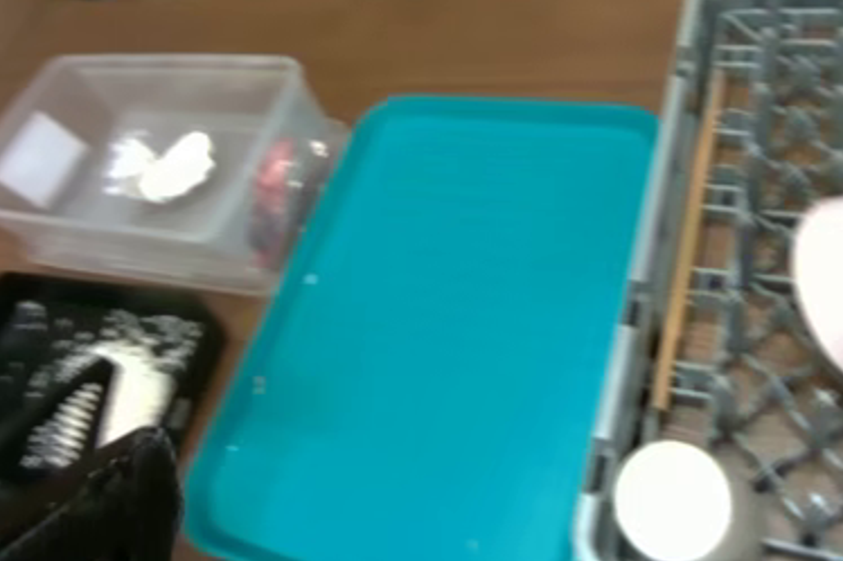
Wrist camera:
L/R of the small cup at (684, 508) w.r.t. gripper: right
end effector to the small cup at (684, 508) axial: 18.5 centimeters
